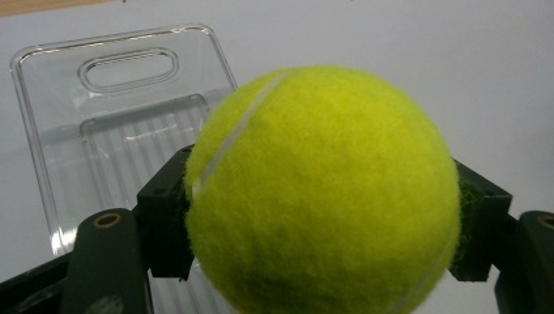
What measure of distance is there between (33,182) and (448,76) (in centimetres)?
39.3

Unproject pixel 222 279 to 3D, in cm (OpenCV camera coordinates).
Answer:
(-1.2, 2.8, 6.4)

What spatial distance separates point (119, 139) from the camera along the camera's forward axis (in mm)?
211

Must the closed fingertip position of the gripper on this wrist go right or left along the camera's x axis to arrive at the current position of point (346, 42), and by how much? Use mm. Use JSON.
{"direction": "right", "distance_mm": 63}

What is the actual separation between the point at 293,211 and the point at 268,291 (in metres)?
0.018

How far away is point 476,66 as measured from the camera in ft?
1.086

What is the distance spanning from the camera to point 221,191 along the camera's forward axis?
0.211 feet

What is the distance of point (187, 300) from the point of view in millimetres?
186

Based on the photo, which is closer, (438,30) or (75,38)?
(75,38)

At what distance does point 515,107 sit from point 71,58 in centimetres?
44.8

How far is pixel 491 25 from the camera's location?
363mm

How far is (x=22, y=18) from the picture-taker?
0.223 m

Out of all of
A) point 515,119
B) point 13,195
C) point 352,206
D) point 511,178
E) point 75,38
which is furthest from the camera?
point 515,119

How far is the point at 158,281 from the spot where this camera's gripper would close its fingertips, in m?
0.138

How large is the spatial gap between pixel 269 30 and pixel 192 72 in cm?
8.9

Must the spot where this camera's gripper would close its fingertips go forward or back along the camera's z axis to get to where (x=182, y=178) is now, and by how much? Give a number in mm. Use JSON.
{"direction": "back", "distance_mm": 33}

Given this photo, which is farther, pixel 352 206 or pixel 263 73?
pixel 263 73

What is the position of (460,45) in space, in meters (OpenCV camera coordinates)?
(0.222, -0.133, 0.336)

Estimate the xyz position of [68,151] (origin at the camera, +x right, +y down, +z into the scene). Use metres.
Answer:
(-0.148, -0.004, 0.200)

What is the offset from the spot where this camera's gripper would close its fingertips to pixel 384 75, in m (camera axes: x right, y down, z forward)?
(0.102, -0.090, 0.178)

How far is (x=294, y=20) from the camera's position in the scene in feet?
0.940

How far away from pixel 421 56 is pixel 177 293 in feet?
1.081

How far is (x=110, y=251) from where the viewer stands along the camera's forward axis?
5.9 cm

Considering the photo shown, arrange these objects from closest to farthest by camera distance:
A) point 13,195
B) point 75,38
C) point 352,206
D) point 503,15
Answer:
point 352,206
point 13,195
point 75,38
point 503,15

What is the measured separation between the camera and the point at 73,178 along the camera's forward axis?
0.196 meters

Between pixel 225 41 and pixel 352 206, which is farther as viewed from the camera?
pixel 225 41

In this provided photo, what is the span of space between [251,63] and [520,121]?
0.310 m
